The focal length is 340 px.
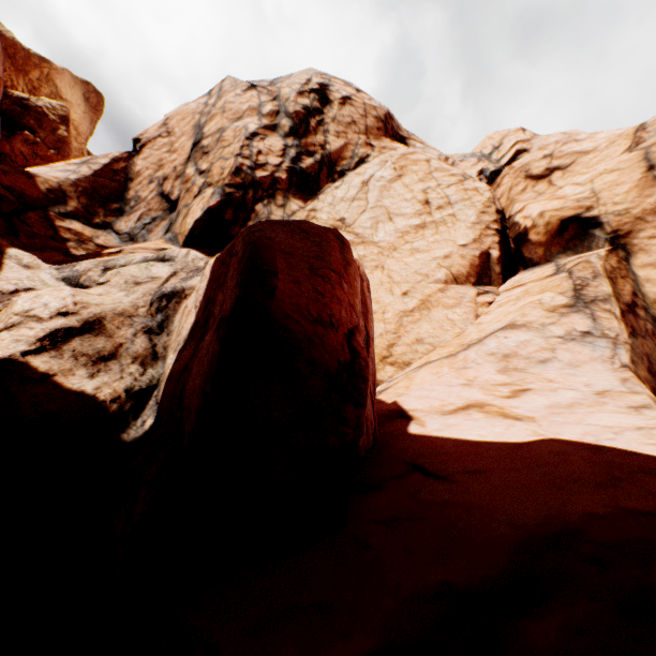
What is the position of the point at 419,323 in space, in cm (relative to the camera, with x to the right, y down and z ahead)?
(307, -16, 1159)

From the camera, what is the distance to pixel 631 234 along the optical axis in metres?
12.2

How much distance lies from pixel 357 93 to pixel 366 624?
27.6m

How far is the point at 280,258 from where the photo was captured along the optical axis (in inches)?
137

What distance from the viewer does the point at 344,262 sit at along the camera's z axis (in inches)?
164

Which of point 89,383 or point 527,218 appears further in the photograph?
point 527,218

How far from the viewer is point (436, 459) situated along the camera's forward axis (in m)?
4.31

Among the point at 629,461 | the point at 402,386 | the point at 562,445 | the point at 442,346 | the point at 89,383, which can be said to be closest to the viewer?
the point at 629,461

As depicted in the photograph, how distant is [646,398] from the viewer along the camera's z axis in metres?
5.88

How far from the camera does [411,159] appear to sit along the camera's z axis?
20.7 meters

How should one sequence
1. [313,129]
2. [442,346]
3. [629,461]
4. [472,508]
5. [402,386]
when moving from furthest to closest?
[313,129] → [442,346] → [402,386] → [629,461] → [472,508]

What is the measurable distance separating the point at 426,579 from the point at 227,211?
17.4 meters

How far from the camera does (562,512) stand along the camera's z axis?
3.09m

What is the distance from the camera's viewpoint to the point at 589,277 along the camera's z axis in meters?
10.6

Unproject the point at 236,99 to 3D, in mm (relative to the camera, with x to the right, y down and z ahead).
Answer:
(-5691, -14172, 21319)

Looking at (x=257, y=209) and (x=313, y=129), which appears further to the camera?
(x=313, y=129)

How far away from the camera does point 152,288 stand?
6592mm

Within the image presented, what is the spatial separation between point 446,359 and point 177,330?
674 centimetres

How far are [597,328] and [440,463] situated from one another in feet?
24.7

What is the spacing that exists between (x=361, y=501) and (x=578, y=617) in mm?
1946

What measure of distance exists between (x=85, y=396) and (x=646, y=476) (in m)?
6.74

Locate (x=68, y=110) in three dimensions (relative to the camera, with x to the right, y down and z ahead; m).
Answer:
(-32.52, -27.14, 42.68)

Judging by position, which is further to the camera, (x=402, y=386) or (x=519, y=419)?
(x=402, y=386)
